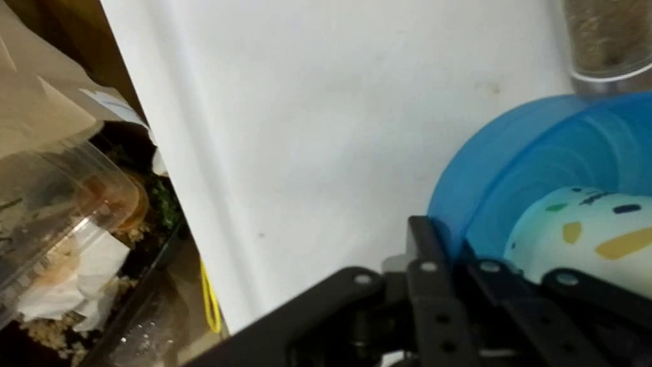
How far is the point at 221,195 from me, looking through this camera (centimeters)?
Approx. 21.2cm.
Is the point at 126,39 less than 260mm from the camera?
Yes.
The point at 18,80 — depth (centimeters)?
Approx. 35.3cm.
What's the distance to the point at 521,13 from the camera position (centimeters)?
Approx. 22.0cm.
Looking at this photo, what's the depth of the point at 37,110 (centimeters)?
Approx. 32.2cm.
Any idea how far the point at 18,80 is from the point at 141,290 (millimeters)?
Approx. 206mm.
